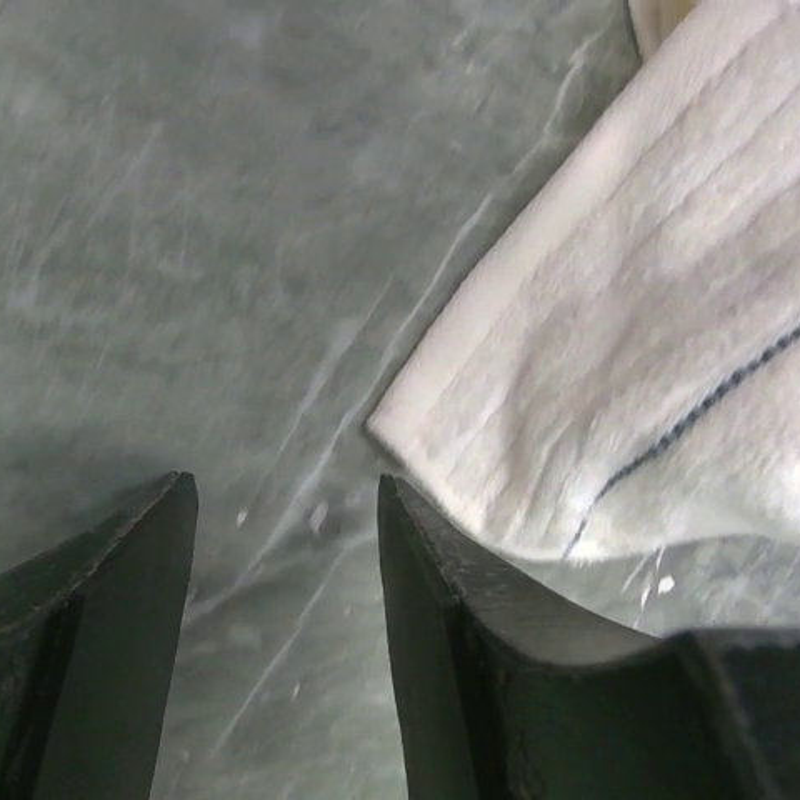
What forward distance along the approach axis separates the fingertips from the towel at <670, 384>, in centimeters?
About 1.4 cm
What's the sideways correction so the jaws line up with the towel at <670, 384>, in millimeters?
Right by 78 mm
